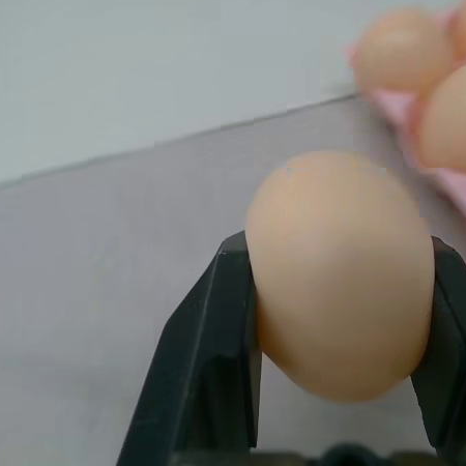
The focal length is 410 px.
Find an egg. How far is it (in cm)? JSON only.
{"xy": [341, 249], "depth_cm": 6.8}
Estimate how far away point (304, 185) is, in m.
0.075
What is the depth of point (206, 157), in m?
0.188
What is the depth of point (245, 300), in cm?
6.8
